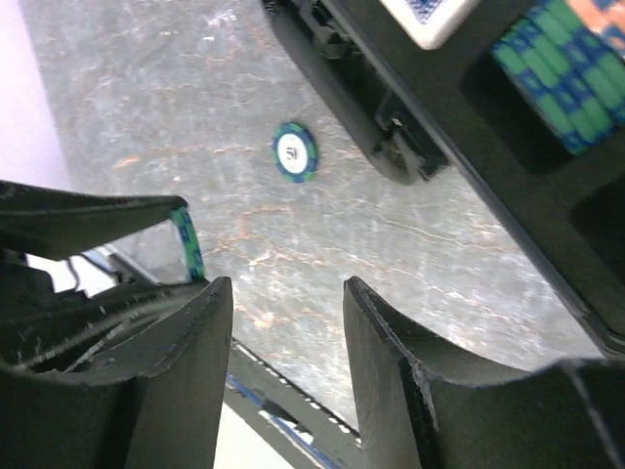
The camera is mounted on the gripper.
Is the point at <315, 421> more than 60 cm from where the picture was taken?
=> No
Is the point at <73, 322> more than 9 cm from where the picture was taken?
=> Yes
Is the point at <546, 125> more than 6 cm from where the picture was taken?
=> Yes
Is the point at <507, 332> more than 54 cm from where the picture was taken?
=> No
Is the point at <130, 368> more than 15 cm from where the picture was taken?
=> No
Is the point at <207, 211> more than 20 cm from where the picture was taken?
=> Yes
